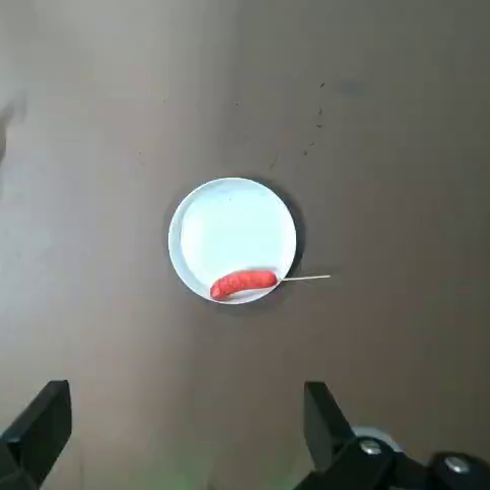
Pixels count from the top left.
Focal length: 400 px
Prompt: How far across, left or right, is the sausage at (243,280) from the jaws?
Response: right 0.052 m

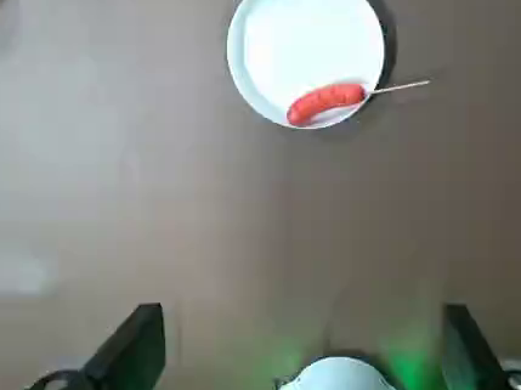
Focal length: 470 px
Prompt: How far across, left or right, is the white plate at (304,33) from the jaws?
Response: left 0.026 m

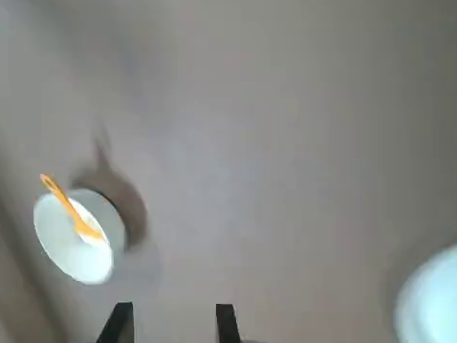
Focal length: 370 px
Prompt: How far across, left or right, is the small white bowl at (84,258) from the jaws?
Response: left 0.135 m

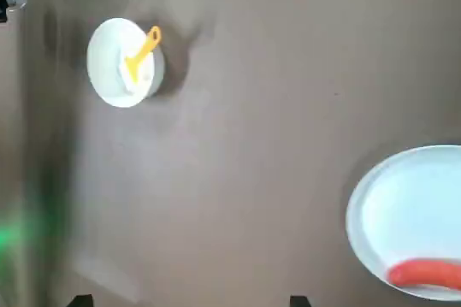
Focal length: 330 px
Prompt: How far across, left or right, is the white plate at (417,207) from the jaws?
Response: right 0.246 m

